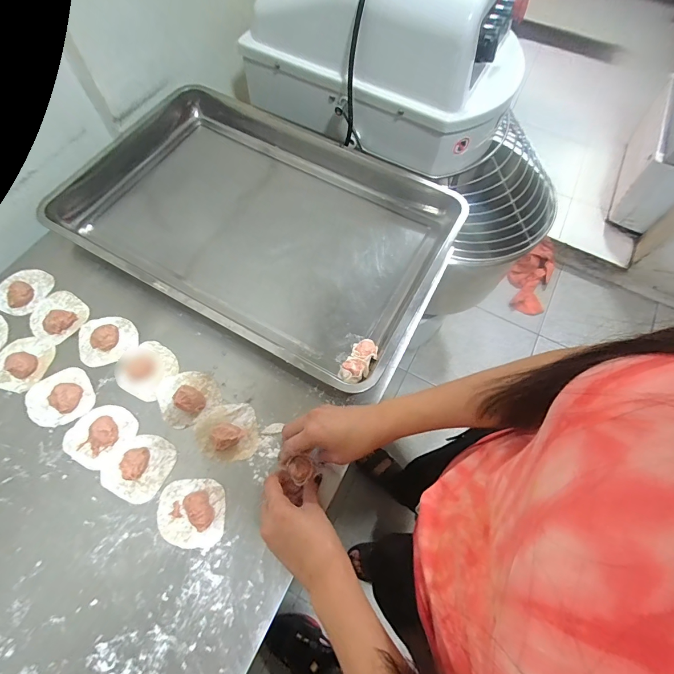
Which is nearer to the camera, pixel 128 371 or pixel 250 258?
pixel 128 371

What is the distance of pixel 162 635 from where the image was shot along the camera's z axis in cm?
39.3

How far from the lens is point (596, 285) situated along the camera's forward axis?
152.0cm

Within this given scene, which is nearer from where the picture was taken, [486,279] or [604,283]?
[486,279]

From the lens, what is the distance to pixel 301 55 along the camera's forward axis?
28.59 inches

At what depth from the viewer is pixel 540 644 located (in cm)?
13.5

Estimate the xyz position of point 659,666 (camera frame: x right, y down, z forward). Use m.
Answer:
(0.100, 0.102, 0.114)

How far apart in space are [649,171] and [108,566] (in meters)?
1.837

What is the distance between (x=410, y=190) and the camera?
0.633 metres

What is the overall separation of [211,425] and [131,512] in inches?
5.18

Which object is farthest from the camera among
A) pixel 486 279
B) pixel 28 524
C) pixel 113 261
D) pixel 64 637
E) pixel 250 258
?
pixel 486 279

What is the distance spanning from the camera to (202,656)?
15.27 inches

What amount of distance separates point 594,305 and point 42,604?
1797 mm

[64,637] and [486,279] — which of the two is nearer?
[64,637]

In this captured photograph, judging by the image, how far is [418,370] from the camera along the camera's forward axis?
1388 millimetres

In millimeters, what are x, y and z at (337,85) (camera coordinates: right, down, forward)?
(1, -467, 681)

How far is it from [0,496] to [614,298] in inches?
75.08

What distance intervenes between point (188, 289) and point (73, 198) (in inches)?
10.22

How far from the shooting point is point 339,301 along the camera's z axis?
578 mm

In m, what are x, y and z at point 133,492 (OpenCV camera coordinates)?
(-0.248, 0.189, 0.448)

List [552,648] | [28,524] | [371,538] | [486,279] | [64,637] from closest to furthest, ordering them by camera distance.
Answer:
[552,648], [64,637], [28,524], [486,279], [371,538]

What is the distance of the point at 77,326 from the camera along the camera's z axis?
0.538 meters

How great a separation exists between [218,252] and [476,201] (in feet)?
1.773
